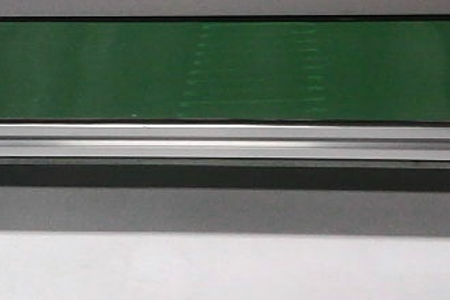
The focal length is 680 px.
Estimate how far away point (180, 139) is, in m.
0.367
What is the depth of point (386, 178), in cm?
42.3
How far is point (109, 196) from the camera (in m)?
0.413
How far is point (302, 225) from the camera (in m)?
0.384
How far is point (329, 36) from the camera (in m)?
0.461
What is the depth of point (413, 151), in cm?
35.9
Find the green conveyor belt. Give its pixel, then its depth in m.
(398, 70), 0.405 m
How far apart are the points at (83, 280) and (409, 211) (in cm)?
18.6
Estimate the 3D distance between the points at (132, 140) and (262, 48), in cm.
12.1
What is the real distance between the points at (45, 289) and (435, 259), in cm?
20.1
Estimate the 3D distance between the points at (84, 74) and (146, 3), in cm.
29.5
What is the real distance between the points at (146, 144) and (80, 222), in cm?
6.6
